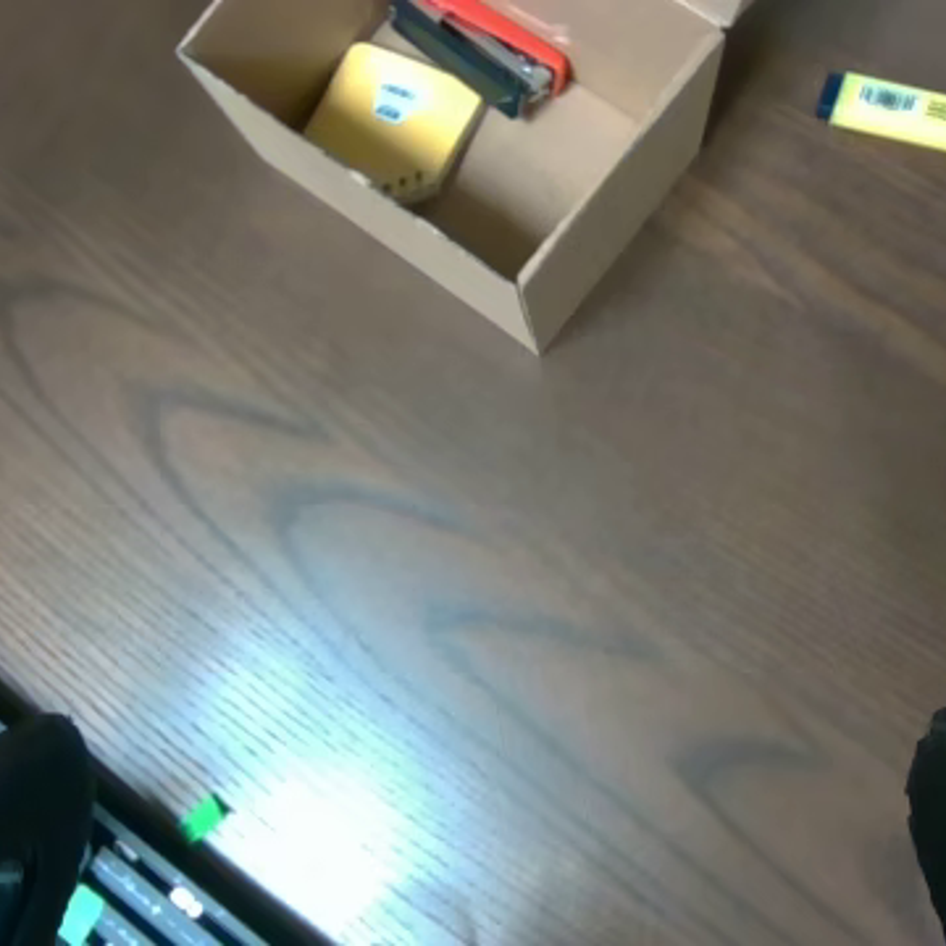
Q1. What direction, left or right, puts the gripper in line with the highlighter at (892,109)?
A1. Right!

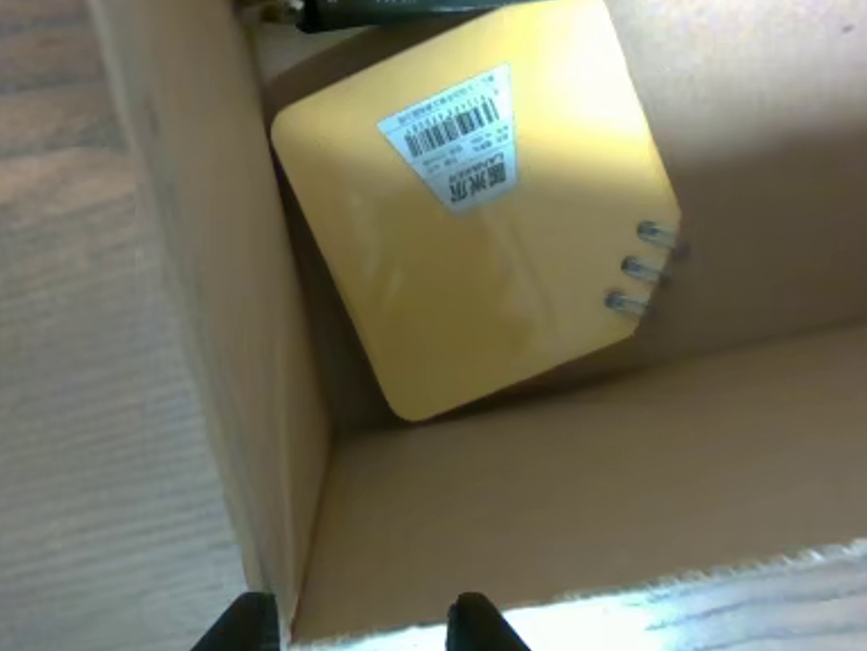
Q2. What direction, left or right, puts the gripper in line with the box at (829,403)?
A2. Right!

